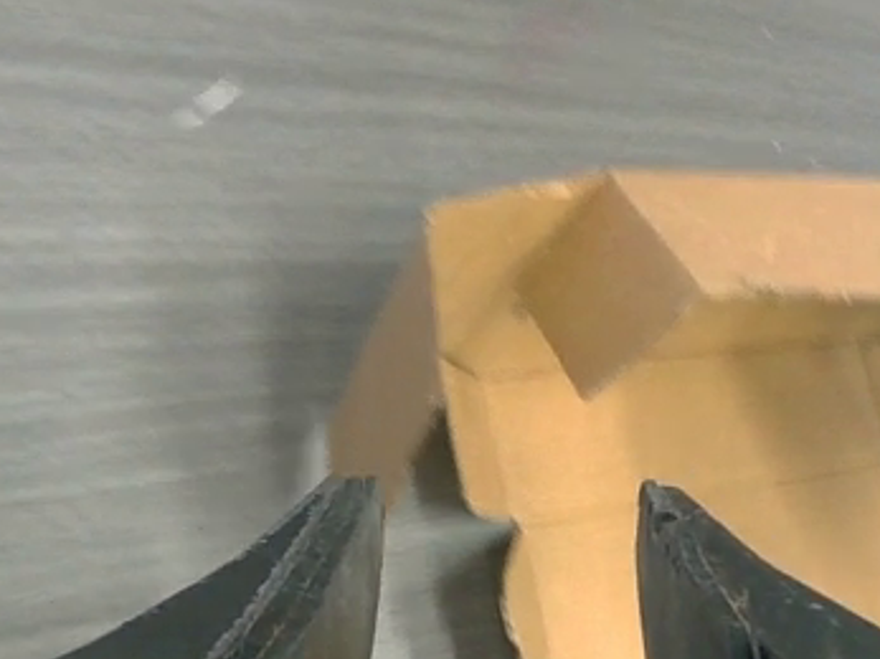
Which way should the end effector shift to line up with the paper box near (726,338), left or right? right
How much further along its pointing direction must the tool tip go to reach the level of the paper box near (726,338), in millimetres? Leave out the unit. 167
